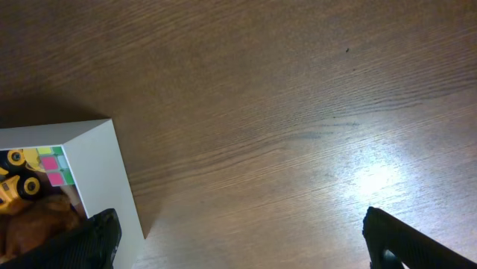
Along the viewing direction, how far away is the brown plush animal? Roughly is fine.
approx. 296 mm
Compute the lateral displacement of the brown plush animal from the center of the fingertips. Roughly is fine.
left: 233 mm
